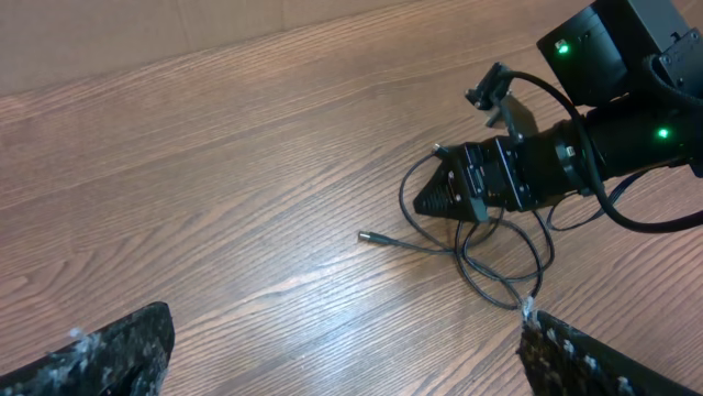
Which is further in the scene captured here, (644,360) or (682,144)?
(644,360)

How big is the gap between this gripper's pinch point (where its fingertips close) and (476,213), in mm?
226

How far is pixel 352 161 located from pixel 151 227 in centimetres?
26.3

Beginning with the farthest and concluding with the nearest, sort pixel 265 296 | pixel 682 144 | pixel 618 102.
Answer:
pixel 265 296, pixel 618 102, pixel 682 144

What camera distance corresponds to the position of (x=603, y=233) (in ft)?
1.647

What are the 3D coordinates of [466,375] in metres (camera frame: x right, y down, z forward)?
(0.128, 0.199, 0.399)

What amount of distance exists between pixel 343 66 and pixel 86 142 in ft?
1.217

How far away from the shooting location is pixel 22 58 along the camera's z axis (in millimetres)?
439

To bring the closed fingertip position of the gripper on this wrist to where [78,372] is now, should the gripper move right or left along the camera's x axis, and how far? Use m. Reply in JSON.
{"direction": "left", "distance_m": 0.048}

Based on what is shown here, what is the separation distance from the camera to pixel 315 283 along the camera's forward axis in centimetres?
41.8

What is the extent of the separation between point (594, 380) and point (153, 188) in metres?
0.475

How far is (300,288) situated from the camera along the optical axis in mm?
414

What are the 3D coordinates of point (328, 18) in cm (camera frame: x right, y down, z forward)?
(-4.0, -30.4, 60.0)

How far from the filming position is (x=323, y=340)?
15.51 inches

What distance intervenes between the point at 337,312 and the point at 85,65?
1.545 ft

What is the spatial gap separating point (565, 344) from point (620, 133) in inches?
9.40

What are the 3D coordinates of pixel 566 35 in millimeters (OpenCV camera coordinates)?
(151, -115, 250)

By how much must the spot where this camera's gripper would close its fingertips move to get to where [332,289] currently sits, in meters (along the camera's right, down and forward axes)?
(-0.023, 0.073, 0.323)

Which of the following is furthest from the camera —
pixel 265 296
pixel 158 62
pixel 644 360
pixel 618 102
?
pixel 158 62

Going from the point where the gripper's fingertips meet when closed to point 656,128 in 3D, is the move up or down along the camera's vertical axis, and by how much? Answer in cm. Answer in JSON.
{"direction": "up", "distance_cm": 8.0}

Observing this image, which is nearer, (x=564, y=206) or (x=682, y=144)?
(x=682, y=144)

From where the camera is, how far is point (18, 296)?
0.371 meters

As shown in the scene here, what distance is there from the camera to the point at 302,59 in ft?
1.831

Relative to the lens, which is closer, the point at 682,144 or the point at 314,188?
the point at 682,144

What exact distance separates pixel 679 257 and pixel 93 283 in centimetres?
75.7

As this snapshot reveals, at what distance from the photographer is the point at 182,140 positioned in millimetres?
472

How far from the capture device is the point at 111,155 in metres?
0.450
